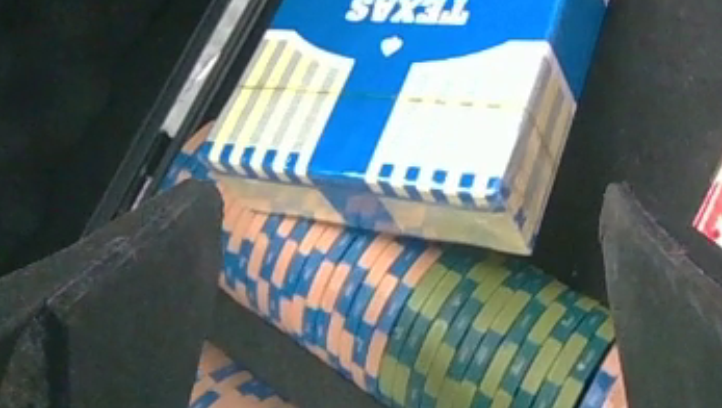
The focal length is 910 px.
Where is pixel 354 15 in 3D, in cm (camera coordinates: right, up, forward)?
(-0.1, 3.9, 18.5)

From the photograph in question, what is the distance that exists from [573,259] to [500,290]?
0.059 feet

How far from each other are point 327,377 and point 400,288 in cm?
3.3

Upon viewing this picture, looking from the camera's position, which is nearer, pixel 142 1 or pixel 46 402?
pixel 46 402

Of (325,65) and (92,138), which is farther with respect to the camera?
(92,138)

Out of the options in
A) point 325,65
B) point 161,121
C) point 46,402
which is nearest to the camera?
point 46,402

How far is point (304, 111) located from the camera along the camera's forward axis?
0.179 m

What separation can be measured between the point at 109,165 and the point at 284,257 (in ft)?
0.209

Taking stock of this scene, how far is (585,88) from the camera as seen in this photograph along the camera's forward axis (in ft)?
0.607

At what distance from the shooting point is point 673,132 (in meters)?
0.175

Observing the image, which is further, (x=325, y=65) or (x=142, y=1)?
(x=142, y=1)

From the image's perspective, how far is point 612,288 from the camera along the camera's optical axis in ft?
0.452

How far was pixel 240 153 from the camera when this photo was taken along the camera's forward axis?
0.183 metres

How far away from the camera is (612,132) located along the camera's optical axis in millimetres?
181

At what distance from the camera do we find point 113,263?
110 millimetres

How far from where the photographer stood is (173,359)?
0.432ft

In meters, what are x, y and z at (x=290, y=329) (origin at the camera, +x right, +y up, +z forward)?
(-0.014, -0.026, 0.197)

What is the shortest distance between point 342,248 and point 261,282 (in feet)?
0.070

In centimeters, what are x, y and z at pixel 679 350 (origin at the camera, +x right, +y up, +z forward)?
(3.6, -1.6, 10.1)

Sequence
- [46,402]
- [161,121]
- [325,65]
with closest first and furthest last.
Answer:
[46,402]
[325,65]
[161,121]

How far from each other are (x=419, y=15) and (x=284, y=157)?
0.126 ft

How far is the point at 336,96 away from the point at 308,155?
13mm

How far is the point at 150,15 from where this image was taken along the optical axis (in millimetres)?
231
